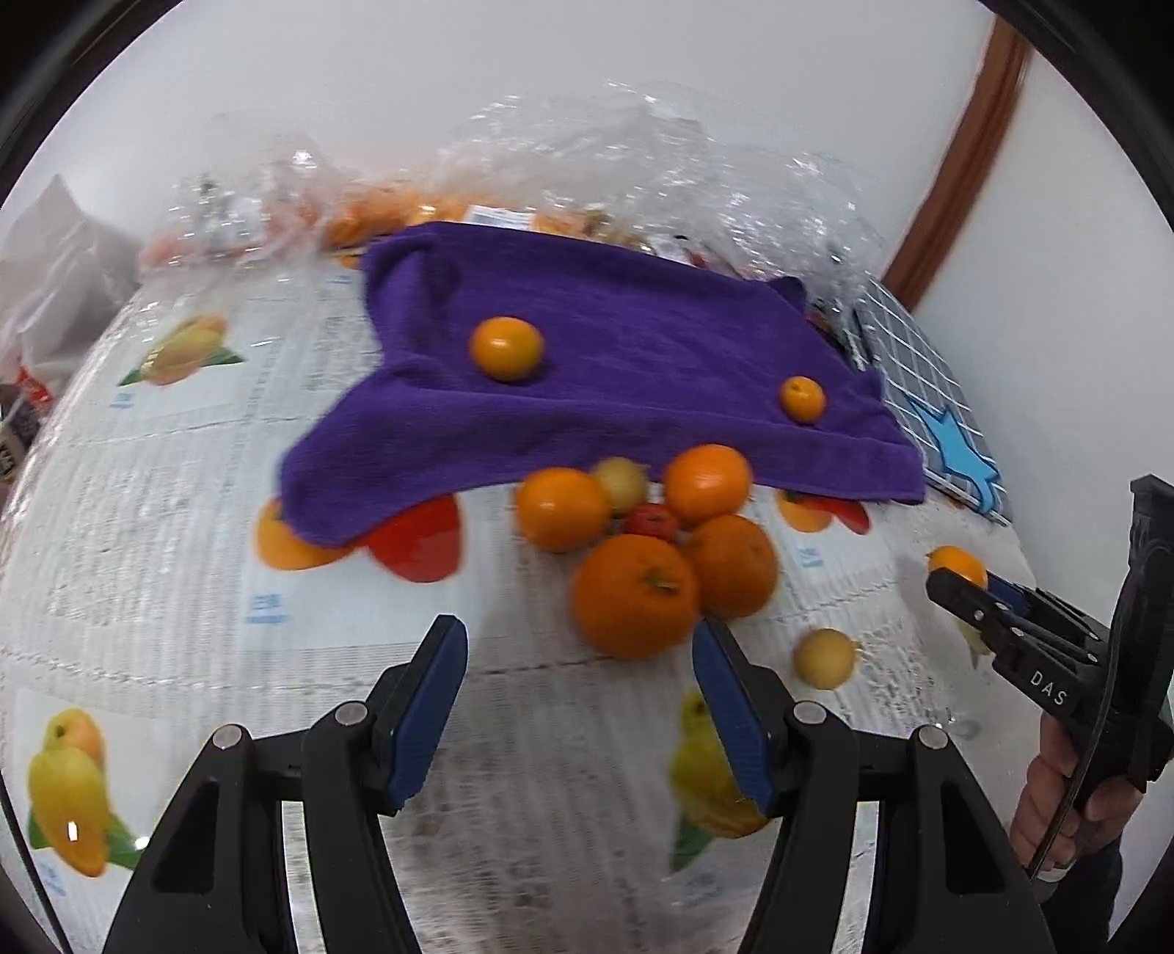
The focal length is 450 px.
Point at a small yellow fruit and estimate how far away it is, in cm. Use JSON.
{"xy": [825, 654], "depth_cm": 15.6}
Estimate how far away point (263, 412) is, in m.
0.171
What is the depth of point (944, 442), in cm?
34.2
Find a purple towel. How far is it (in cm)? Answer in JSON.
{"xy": [666, 359], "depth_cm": 28.2}
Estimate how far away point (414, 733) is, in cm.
7.4
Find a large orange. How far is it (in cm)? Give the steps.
Location: (633, 594)
Edges: (571, 596), (698, 596)
Size in the image = 698 - 571 = 127 px
True size ≈ 4.1 cm
Depth = focal length * true size / size in the image = 450 * 4.1 / 127 = 14.5 cm
